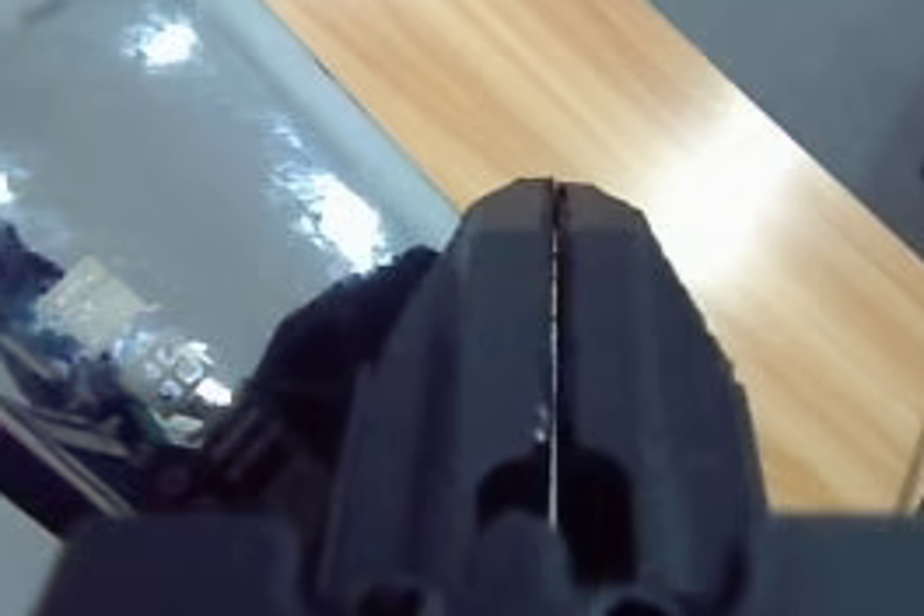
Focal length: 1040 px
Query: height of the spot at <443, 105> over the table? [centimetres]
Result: ~0.0 cm
